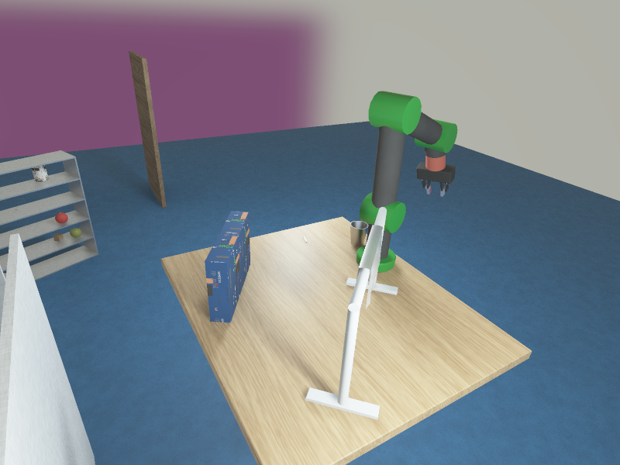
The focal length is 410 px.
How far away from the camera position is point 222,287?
3.453ft

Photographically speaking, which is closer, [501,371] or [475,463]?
[501,371]

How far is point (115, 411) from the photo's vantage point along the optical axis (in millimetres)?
1791

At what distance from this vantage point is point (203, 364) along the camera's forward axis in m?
2.05

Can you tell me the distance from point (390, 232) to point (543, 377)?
140.5 cm

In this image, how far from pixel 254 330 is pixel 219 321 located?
0.10m

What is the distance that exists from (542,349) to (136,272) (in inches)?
99.50

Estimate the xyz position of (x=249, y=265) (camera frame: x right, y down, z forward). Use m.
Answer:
(-0.202, 0.109, 1.343)

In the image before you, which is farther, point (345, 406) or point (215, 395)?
point (215, 395)

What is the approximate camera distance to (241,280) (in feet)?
4.01

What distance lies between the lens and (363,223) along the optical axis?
1510 mm

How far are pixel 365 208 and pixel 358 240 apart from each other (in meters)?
0.21

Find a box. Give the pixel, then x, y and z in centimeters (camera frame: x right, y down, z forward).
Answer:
(228, 266), at (-20.8, 8.8, 103.2)

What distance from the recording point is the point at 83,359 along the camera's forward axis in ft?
6.70

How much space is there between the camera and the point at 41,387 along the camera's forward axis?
0.94 m

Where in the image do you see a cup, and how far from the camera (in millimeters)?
[358,232], 1467 millimeters

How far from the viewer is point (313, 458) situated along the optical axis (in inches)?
30.81

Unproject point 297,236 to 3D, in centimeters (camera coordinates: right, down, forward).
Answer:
(-4.6, 1.6, 155.0)

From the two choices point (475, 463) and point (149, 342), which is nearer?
point (475, 463)
